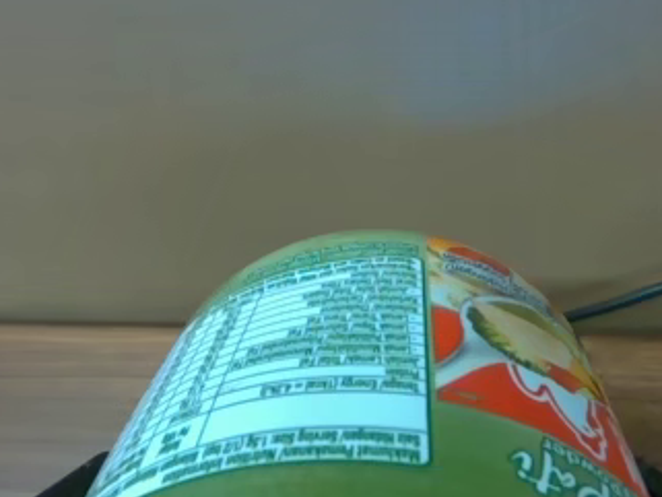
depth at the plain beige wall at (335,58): 9.6 inches
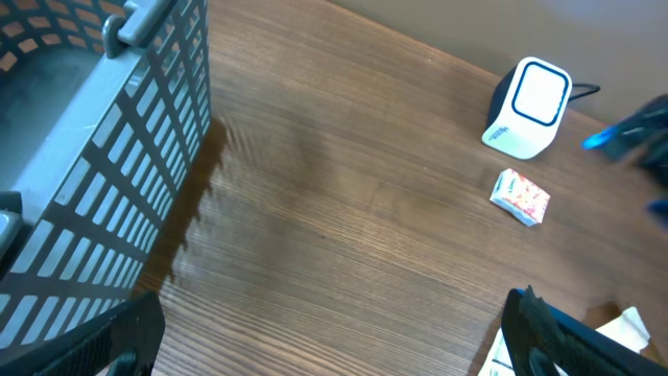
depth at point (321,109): 19.6 inches
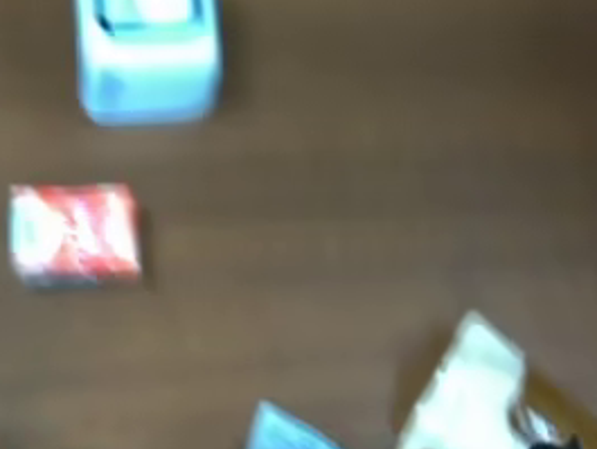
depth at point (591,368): 21.0 inches
